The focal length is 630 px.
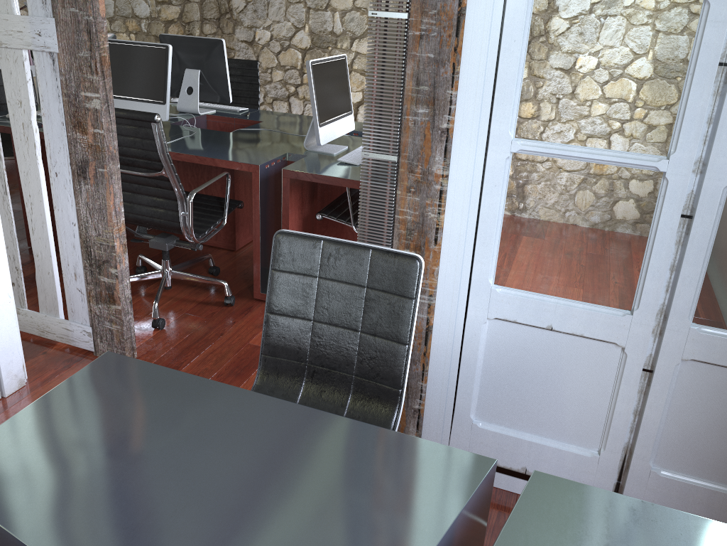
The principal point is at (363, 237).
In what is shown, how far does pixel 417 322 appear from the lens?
6.63ft

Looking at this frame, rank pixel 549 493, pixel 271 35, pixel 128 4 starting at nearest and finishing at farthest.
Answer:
pixel 549 493
pixel 271 35
pixel 128 4

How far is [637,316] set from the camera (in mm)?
1775

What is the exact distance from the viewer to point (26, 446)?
126 centimetres

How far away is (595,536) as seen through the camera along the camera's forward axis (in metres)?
1.12

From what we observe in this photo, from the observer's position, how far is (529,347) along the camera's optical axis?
6.37 feet

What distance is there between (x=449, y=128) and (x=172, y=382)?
99cm

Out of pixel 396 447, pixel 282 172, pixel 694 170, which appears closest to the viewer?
pixel 396 447

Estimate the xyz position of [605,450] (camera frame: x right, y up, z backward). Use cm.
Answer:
(75, -66, -195)

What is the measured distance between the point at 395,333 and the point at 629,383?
75 centimetres

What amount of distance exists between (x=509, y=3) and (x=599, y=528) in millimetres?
1233

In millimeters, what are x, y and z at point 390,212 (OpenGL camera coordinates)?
(82, 76, -1934)

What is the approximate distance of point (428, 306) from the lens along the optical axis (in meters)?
1.99

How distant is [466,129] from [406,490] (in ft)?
3.26

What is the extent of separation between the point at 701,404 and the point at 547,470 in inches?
20.5

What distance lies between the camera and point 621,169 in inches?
66.0

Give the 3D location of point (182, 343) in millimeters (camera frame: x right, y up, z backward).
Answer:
(-831, -484, -2879)

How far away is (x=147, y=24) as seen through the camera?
543cm

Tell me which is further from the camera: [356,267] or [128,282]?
[128,282]

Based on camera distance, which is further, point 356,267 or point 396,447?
point 356,267

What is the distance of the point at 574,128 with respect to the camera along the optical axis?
1.68 meters

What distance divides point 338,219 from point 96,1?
4.80 feet
